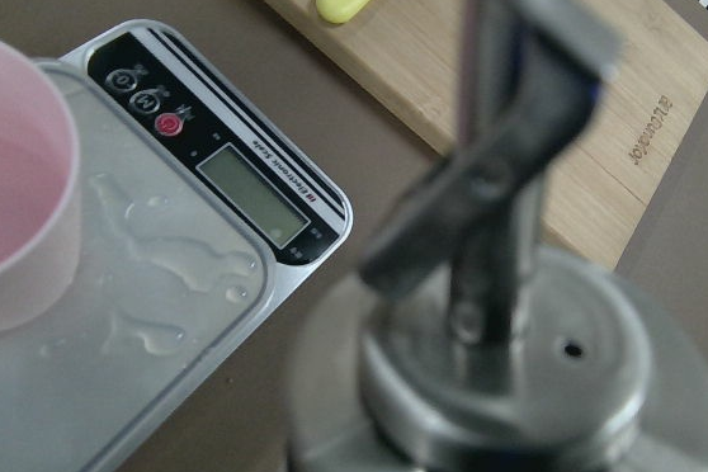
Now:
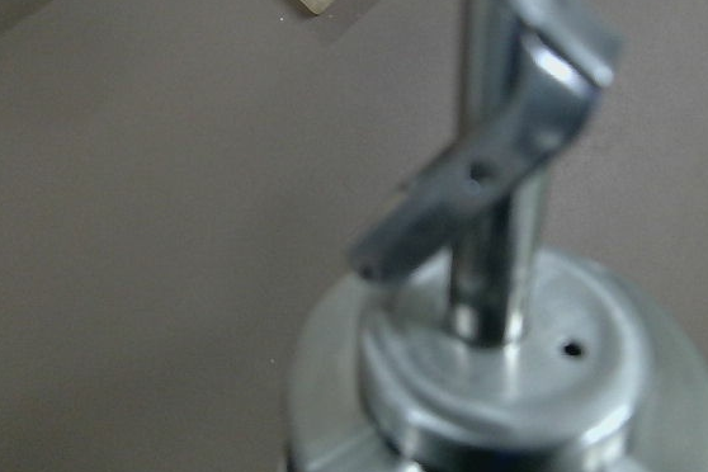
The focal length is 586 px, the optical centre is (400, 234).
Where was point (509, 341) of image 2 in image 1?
moved
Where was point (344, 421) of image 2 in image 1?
moved
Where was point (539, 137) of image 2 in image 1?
moved
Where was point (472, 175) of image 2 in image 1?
moved
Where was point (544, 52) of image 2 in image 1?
moved
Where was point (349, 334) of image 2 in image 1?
moved
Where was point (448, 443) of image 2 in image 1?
moved
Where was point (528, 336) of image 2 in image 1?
moved
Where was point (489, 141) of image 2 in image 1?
moved
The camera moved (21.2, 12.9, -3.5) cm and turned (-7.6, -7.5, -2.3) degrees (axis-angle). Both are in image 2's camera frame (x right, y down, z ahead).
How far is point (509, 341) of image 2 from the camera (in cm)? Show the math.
In image 1: it moved, so can't triangulate
Estimated depth ≈ 14.0 cm
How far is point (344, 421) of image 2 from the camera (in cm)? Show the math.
In image 1: it moved, so can't triangulate
Estimated depth ≈ 13.9 cm
